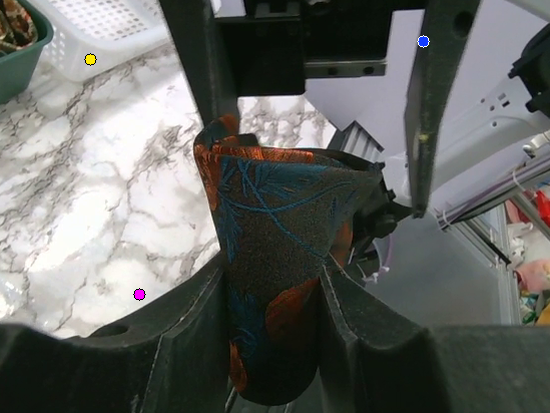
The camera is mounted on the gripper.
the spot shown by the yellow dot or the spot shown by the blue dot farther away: The spot shown by the yellow dot
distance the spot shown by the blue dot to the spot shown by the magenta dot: 35.8 centimetres
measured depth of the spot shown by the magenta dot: 41.1 centimetres
